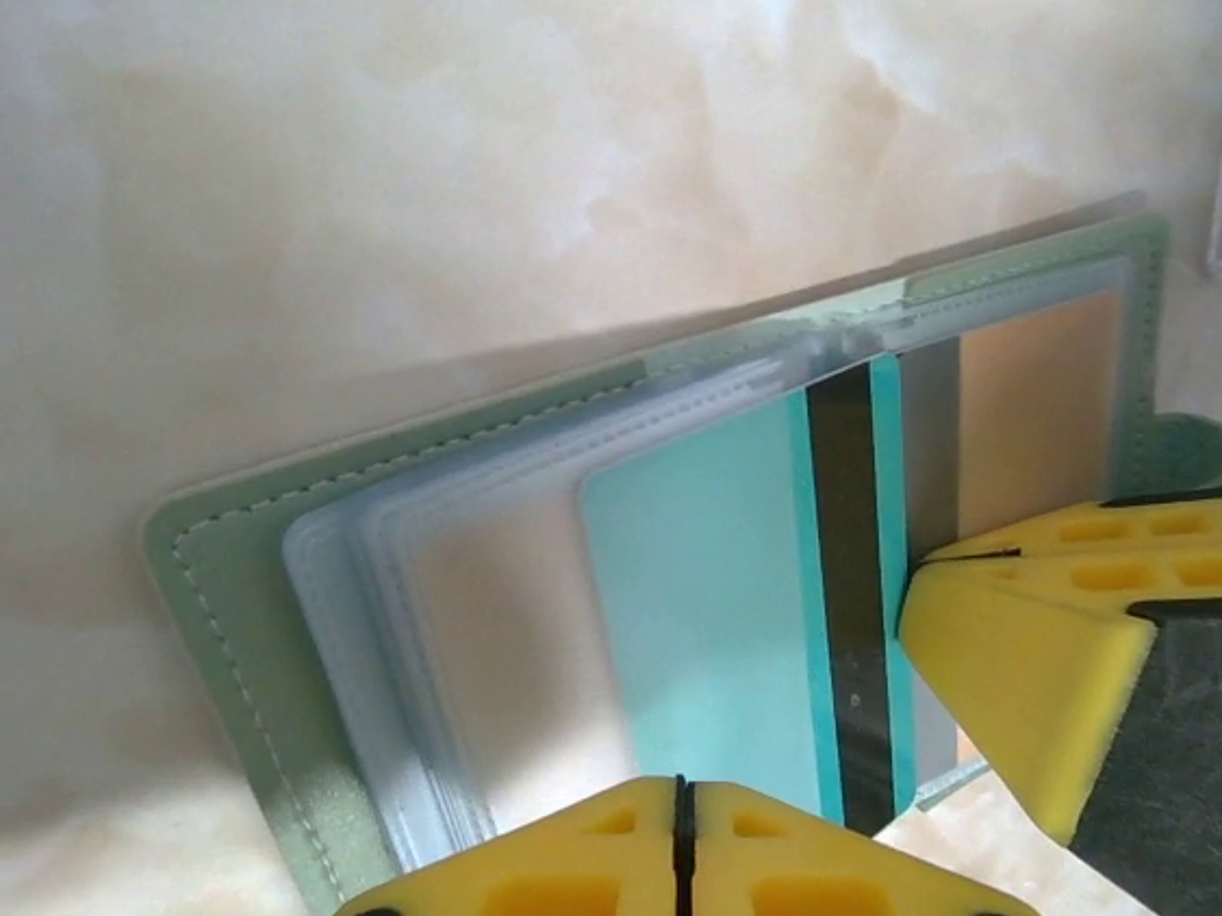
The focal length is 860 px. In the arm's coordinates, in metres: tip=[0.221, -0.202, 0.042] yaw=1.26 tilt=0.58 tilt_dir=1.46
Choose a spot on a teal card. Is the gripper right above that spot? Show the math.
Teal card: pixel (706, 613)
Spot straight below the gripper: (571, 698)
Offset right in the image ≈ 0.022 m
Offset up in the image ≈ 0.008 m
Image right, in the arm's axes = (cos(yaw), sin(yaw)) = (cos(1.26), sin(1.26)) = (0.306, 0.952)
Image up, in the arm's axes = (-sin(yaw), cos(yaw)) = (-0.952, 0.306)
Move = offset right × image right + offset up × image up = 0.022 × (0.306, 0.952) + 0.008 × (-0.952, 0.306) = (-0.001, 0.023) m
New position = tip + move = (0.221, -0.202) + (-0.001, 0.023) = (0.220, -0.179) m
Distance to move = √((-0.001)² + 0.023²) = 0.023 m
Lined up (within 0.02 m)? 0.023 ≥ 0.02, so no
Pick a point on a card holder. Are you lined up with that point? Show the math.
Card holder: pixel (242, 613)
Spot straight below the gripper: (571, 698)
Offset right in the image ≈ -0.038 m
Offset up in the image ≈ 0.023 m
Image right, in the arm's axes = (cos(yaw), sin(yaw)) = (cos(1.26), sin(1.26)) = (0.306, 0.952)
Image up, in the arm's axes = (-sin(yaw), cos(yaw)) = (-0.952, 0.306)
Move = offset right × image right + offset up × image up = -0.038 × (0.306, 0.952) + 0.023 × (-0.952, 0.306) = (-0.034, -0.029) m
New position = tip + move = (0.221, -0.202) + (-0.034, -0.029) = (0.187, -0.231) m
Distance to move = √((-0.034)² + (-0.029)²) = 0.045 m
Lined up (within 0.02 m)? 0.045 ≥ 0.02, so no
